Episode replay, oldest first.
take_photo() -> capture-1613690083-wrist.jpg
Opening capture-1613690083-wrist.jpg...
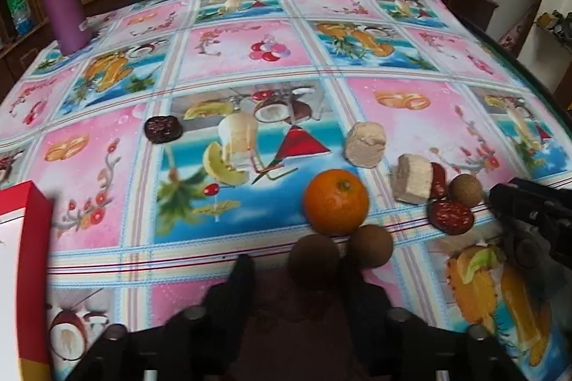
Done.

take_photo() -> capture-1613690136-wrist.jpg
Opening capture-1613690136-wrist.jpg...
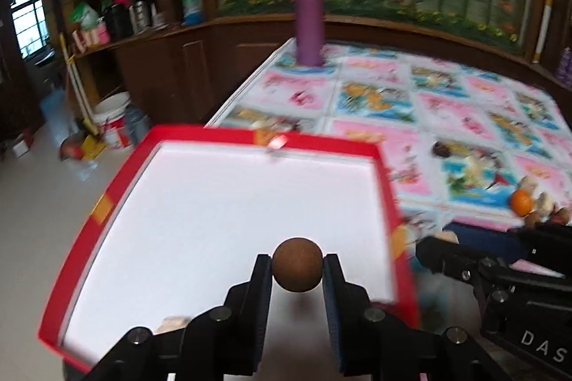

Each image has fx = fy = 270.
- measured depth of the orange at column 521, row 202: 22.8 cm
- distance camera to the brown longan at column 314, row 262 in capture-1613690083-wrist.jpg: 10.8 cm
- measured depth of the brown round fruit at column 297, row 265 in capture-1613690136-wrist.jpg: 10.8 cm
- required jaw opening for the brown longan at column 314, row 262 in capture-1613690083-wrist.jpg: 2.2 cm
